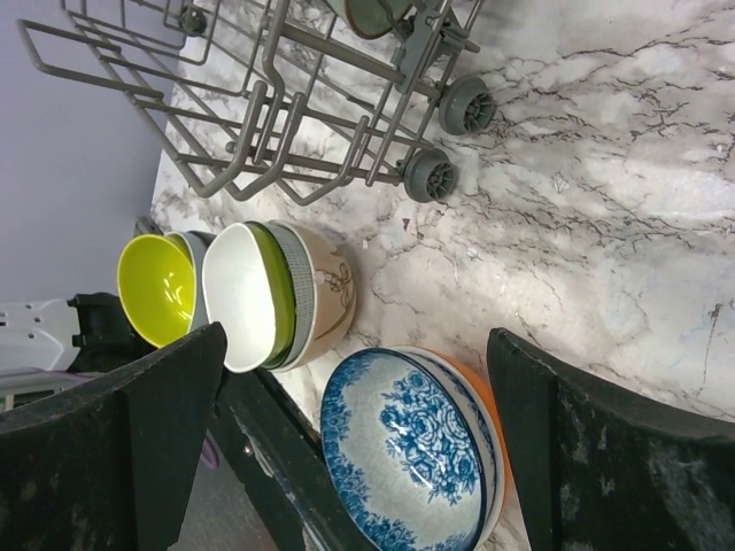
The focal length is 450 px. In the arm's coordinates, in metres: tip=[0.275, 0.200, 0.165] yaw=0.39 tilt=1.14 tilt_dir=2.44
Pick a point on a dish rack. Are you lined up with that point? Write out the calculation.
Dish rack: at (307, 75)
Where the gripper would land, going straight down: (553, 323)
Error right in the image: about -0.219 m
Error up in the image: about 0.232 m
Image right, in the arm's axes = (cos(yaw), sin(yaw)) = (cos(0.39), sin(0.39)) = (0.925, 0.380)
Image up, in the arm's axes = (-sin(yaw), cos(yaw)) = (-0.380, 0.925)
Move = error right * image right + error up * image up = -0.219 * (0.925, 0.380) + 0.232 * (-0.380, 0.925) = (-0.291, 0.131) m
Target = tip + move = (0.275, 0.200) + (-0.291, 0.131) = (-0.016, 0.331) m
Distance to move = sqrt((-0.291)^2 + 0.131^2) = 0.319 m
Lined up (within 0.02 m)? 0.319 >= 0.02, so no
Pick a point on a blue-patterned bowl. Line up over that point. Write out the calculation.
Blue-patterned bowl: at (402, 450)
Where the gripper would land, going straight down: (553, 323)
Error right in the image: about -0.091 m
Error up in the image: about -0.083 m
Image right, in the arm's axes = (cos(yaw), sin(yaw)) = (cos(0.39), sin(0.39)) = (0.925, 0.380)
Image up, in the arm's axes = (-sin(yaw), cos(yaw)) = (-0.380, 0.925)
Move = error right * image right + error up * image up = -0.091 * (0.925, 0.380) + (-0.083) * (-0.380, 0.925) = (-0.053, -0.111) m
Target = tip + move = (0.275, 0.200) + (-0.053, -0.111) = (0.222, 0.089) m
Distance to move = sqrt((-0.053)^2 + (-0.111)^2) = 0.123 m
Lined up already (within 0.02 m)? 0.123 >= 0.02, so no
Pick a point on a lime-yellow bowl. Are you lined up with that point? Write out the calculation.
Lime-yellow bowl: at (156, 281)
Where the gripper would land, going straight down: (553, 323)
Error right in the image: about -0.379 m
Error up in the image: about 0.044 m
Image right, in the arm's axes = (cos(yaw), sin(yaw)) = (cos(0.39), sin(0.39)) = (0.925, 0.380)
Image up, in the arm's axes = (-sin(yaw), cos(yaw)) = (-0.380, 0.925)
Move = error right * image right + error up * image up = -0.379 * (0.925, 0.380) + 0.044 * (-0.380, 0.925) = (-0.367, -0.103) m
Target = tip + move = (0.275, 0.200) + (-0.367, -0.103) = (-0.092, 0.097) m
Distance to move = sqrt((-0.367)^2 + (-0.103)^2) = 0.381 m
Lined up (within 0.02 m)? 0.381 >= 0.02, so no
